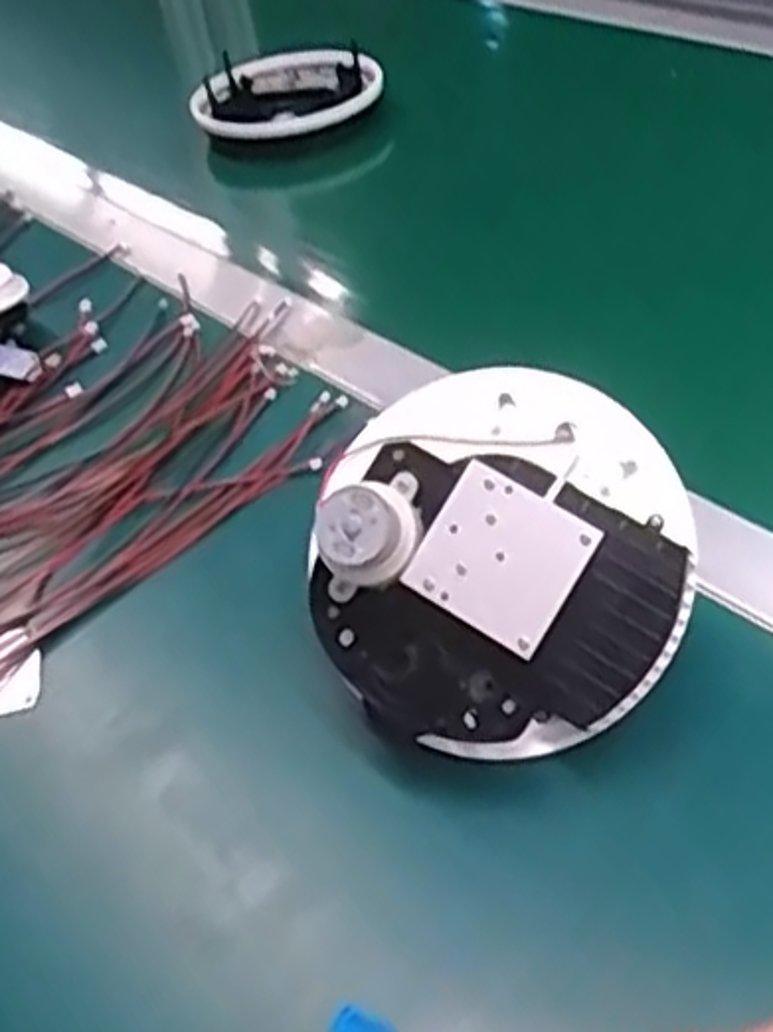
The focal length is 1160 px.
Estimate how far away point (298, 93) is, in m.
0.808
